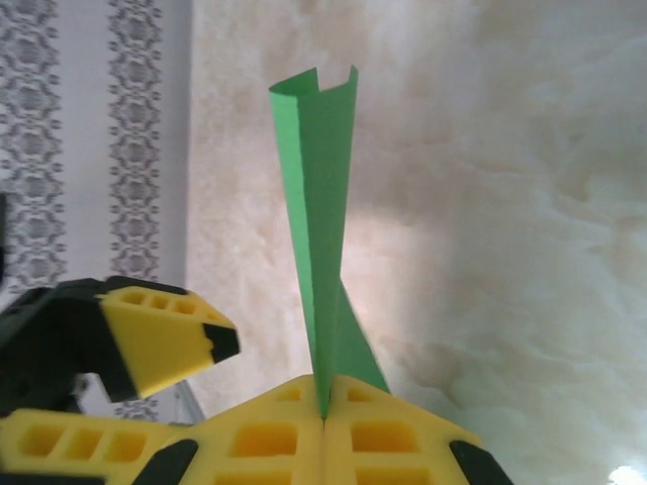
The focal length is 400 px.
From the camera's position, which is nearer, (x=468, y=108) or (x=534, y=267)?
(x=534, y=267)

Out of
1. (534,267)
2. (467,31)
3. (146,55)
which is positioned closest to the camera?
(534,267)

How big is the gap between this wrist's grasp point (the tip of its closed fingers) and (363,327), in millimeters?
165

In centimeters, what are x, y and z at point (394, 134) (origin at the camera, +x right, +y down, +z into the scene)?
(4.0, -6.4, 22.5)

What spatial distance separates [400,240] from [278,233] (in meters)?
0.155

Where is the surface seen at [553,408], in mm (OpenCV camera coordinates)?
(90, 64, 155)

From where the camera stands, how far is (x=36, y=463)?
0.108m

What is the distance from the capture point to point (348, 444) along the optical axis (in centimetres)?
6.3

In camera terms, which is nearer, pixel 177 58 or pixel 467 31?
pixel 467 31

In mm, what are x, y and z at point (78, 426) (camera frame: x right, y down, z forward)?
(-74, 55, 119)

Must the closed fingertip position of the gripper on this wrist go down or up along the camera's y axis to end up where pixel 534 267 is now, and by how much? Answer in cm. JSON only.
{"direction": "up", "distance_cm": 2.7}

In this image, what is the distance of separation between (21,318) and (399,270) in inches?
7.02

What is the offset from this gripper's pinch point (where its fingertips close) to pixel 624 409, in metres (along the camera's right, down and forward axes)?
(0.102, 0.020, 0.041)

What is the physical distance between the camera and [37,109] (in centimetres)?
54.4

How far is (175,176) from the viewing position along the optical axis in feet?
2.149

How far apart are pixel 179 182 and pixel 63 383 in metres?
0.529

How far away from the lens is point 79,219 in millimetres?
597

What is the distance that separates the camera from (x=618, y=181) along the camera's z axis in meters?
0.134

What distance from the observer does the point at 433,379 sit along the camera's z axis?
207 millimetres

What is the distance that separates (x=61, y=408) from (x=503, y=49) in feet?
0.806

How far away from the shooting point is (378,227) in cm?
24.0

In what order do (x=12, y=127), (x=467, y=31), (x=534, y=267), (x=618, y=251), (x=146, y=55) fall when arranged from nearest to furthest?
(x=618, y=251)
(x=534, y=267)
(x=467, y=31)
(x=12, y=127)
(x=146, y=55)

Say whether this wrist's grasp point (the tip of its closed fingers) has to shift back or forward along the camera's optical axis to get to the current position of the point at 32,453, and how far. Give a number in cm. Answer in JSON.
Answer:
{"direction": "forward", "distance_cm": 2.2}

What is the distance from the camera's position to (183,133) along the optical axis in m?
0.648

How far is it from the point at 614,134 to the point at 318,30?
220 mm

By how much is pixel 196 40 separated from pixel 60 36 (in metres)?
0.184

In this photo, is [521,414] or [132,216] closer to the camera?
[521,414]
